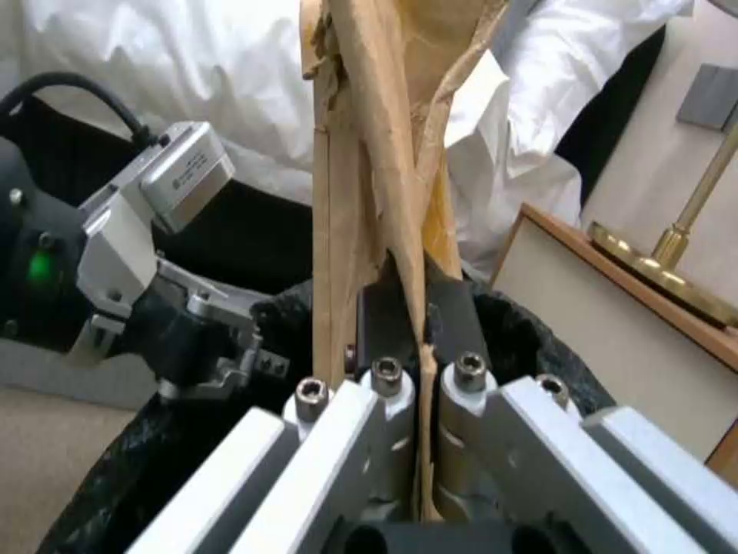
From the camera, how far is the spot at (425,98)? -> 13.2 centimeters
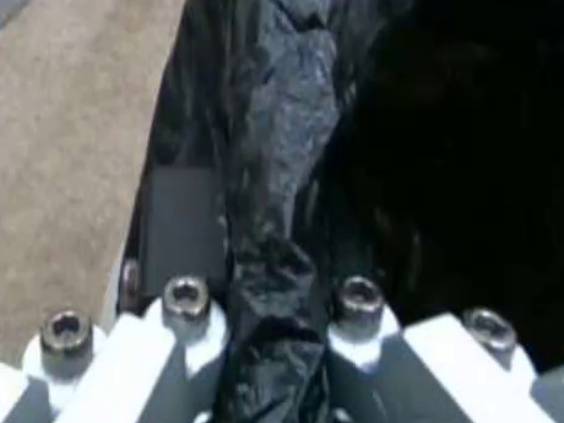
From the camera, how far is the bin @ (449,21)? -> 21.6 centimeters
